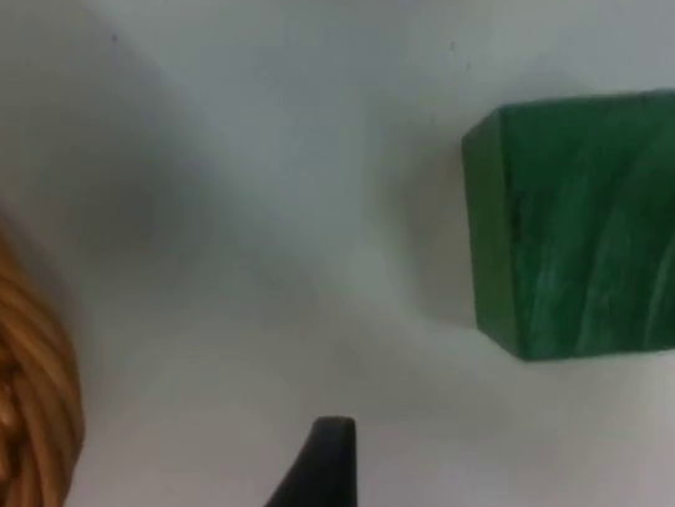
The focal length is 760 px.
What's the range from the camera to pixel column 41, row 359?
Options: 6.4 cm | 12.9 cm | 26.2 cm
12.9 cm

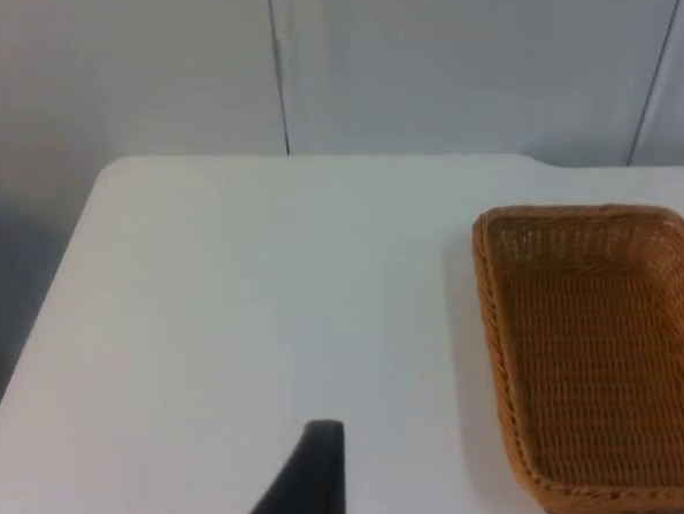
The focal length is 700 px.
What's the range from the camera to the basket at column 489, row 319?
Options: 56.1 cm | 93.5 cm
56.1 cm

